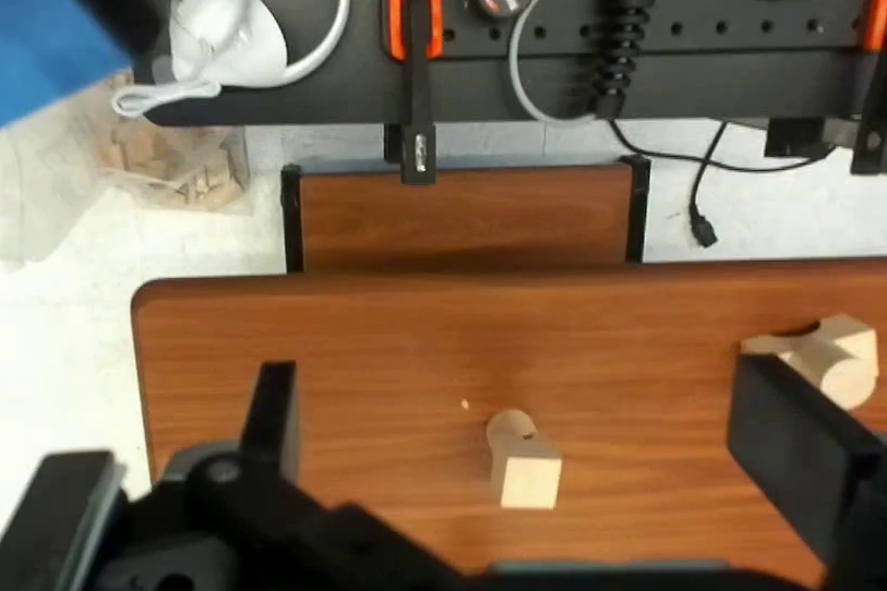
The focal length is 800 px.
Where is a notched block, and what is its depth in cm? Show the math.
Location: (530, 482)
Edges: (519, 410), (531, 509)
Apparent size = √((531 − 519)² + (509 − 410)²) = 100 px
Actual size ≈ 6.0 cm
Distance from the camera = focal length × actual size ÷ apparent size = 800 × 6.0 ÷ 100 = 48.0 cm
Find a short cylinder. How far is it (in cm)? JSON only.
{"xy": [510, 423], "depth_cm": 47.7}
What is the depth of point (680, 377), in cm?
48.3
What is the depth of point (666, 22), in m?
0.447
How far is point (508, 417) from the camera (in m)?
0.483
